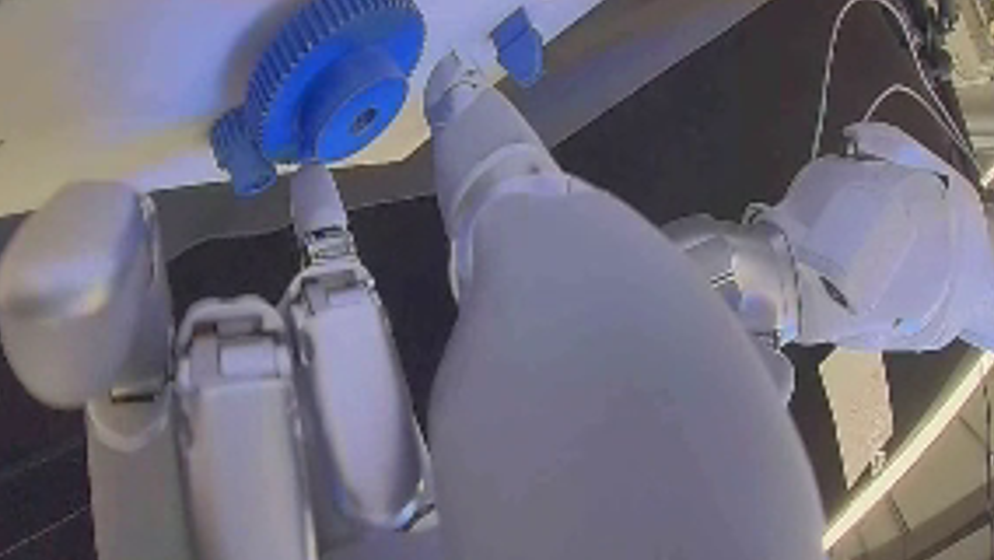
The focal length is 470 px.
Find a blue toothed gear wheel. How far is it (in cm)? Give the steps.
Pixel: (348, 71)
Endpoints: (260, 152), (411, 1)
Size in the image = sqrt((411 - 260)^2 + (152 - 1)^2) = 214 px
Physical size: about 6.0 cm
Depth = focal length * physical size / size in the image = 470 * 6.0 / 214 = 13.2 cm
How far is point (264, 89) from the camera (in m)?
0.13
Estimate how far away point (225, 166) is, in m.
0.15
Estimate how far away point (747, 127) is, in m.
0.70
